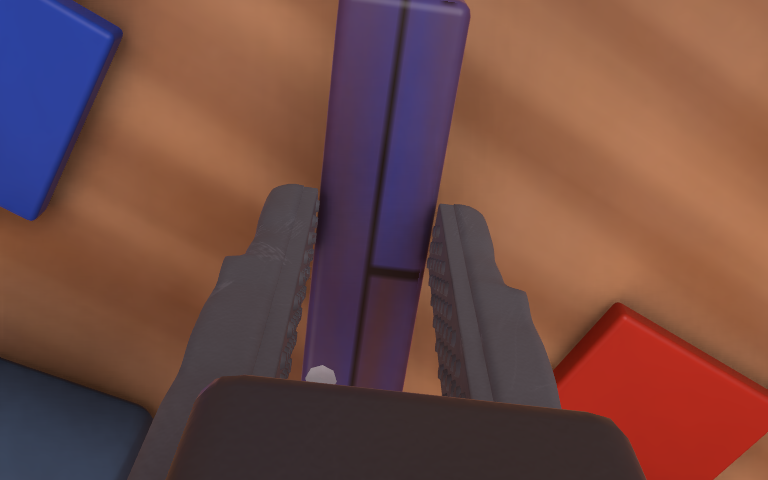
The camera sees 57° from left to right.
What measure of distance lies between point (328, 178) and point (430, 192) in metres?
0.02

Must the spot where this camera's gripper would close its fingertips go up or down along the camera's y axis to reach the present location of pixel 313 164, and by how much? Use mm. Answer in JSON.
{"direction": "up", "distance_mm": 19}

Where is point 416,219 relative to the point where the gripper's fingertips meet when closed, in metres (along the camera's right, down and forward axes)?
(0.010, -0.002, -0.002)

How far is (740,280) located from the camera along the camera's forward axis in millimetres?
228

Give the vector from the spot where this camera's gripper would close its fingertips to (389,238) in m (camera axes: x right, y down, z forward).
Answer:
(0.004, 0.003, 0.000)

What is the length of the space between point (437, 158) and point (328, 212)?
2.9cm

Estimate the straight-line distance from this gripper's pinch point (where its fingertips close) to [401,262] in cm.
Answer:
1.1

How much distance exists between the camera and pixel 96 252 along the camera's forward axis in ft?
0.74

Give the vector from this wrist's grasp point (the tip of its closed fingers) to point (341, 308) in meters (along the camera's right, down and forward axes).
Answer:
(-0.009, 0.021, 0.009)

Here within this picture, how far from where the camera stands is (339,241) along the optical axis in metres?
0.17

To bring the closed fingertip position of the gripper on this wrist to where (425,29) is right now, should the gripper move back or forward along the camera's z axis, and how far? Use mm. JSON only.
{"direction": "back", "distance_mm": 22}

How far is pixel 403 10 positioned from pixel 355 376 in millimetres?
95

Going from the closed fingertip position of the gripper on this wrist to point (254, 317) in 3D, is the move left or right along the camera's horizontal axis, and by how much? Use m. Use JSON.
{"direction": "left", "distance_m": 0.018}

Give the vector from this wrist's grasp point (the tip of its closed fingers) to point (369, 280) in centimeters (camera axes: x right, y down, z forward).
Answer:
(-0.1, 1.3, 0.6)

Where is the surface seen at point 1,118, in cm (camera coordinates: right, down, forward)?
(-10.6, -3.4, 19.5)

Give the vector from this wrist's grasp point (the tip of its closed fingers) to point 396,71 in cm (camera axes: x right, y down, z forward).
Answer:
(0.5, -3.3, -1.8)

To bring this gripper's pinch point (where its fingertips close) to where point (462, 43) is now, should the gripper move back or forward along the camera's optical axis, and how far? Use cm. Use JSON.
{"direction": "back", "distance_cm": 2.0}

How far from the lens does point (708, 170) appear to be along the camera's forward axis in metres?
0.21

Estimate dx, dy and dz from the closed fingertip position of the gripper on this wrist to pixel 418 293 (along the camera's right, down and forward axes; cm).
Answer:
(1.1, 1.7, 0.9)

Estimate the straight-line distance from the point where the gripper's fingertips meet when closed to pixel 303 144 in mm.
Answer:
52
